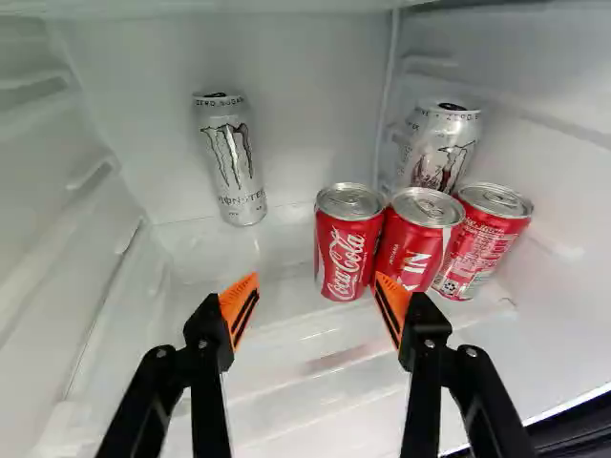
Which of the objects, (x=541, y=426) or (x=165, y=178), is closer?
(x=541, y=426)

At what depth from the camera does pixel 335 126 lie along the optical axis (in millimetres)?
332

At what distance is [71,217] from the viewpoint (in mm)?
205

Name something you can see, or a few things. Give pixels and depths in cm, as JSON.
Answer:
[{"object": "red can", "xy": [346, 254], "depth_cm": 18.5}, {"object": "silver can", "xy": [445, 153], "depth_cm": 19.8}]

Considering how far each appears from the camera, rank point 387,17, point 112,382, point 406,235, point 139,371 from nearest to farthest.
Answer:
point 139,371, point 406,235, point 112,382, point 387,17

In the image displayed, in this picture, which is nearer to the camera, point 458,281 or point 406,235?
point 406,235

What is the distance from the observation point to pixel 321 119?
12.65 inches

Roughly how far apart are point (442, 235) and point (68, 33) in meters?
0.391

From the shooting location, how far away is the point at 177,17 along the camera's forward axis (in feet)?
0.739

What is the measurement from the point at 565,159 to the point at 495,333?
0.577ft

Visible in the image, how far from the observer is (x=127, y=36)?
22.3 centimetres

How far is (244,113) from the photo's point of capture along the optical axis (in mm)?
244

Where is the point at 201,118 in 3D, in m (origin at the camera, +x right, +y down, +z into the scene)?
(-0.117, -0.125, 0.234)

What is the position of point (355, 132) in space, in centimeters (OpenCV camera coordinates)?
(6.1, -16.3, 34.5)

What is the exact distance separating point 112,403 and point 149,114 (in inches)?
11.90

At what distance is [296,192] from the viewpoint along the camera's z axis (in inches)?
14.71

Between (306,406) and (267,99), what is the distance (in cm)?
40.0

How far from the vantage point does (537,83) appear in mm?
168
